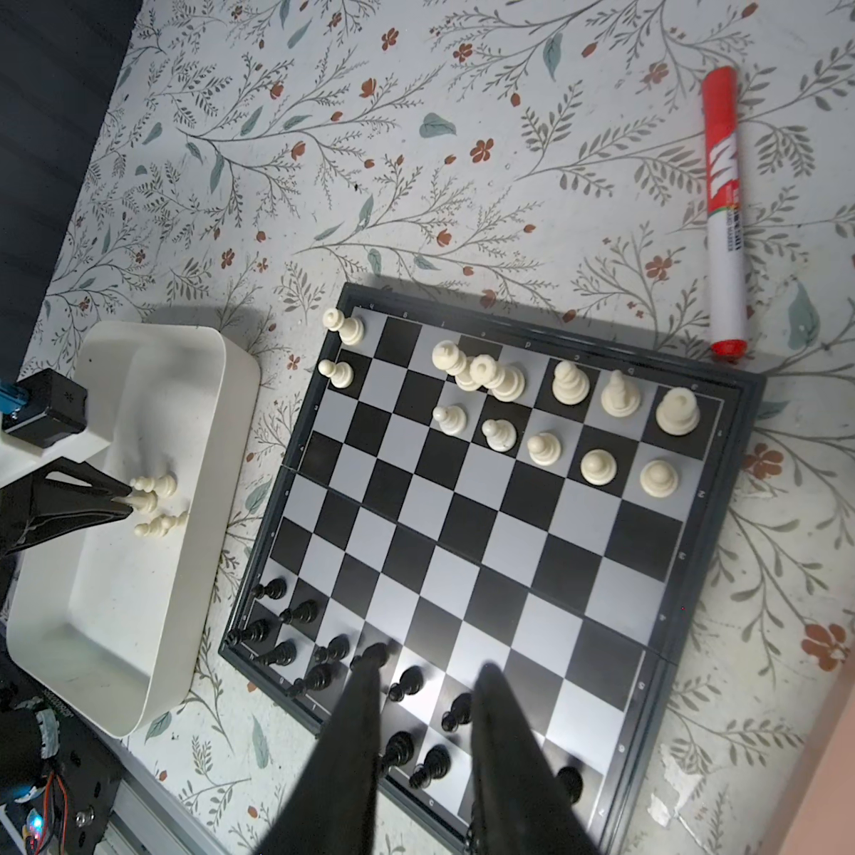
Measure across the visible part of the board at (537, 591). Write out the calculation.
Real size ≈ 24.7 cm
Opposite edges: (267, 507), (685, 637)
Size in the image = √((685 − 267)² + (637 − 507)²) = 438 px
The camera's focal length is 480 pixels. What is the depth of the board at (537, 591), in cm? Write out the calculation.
Distance = focal length × real size / size in the image = 480 × 24.7 / 438 = 27.1 cm
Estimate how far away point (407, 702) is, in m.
0.258
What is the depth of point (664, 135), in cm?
27.2
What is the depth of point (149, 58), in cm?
54.1
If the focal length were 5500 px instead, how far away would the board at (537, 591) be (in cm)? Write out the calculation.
Distance = focal length × real size / size in the image = 5500 × 24.7 / 438 = 310.2 cm
